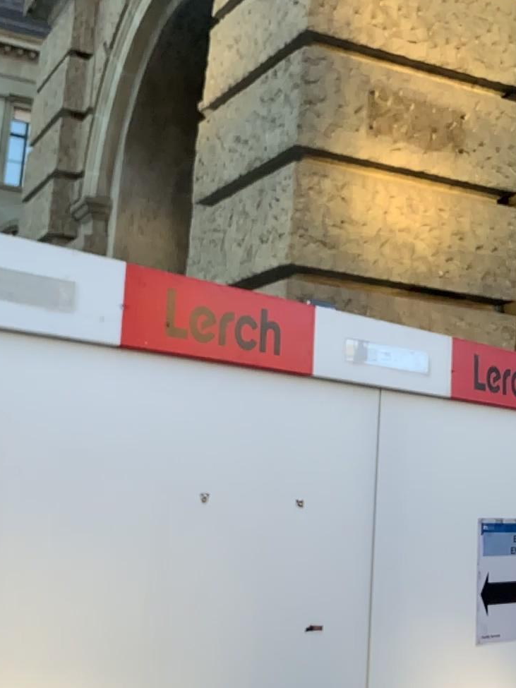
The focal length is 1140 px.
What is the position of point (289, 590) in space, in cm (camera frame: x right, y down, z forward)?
(6, 49, 229)

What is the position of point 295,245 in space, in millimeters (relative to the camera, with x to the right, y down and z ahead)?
(153, -405, 4678)

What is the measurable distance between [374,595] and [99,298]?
956mm

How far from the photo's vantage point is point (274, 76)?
4.93 meters

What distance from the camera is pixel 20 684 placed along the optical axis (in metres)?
1.84

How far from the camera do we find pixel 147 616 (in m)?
2.02

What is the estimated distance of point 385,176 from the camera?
15.8 feet

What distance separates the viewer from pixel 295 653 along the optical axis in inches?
90.3

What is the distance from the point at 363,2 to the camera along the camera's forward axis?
192 inches

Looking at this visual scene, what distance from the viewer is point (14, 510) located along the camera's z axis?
6.03 feet

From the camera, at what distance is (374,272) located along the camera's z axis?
4.75 m

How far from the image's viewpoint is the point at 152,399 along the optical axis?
2.05 m

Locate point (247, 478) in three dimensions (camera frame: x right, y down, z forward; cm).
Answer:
(-2, 26, 222)
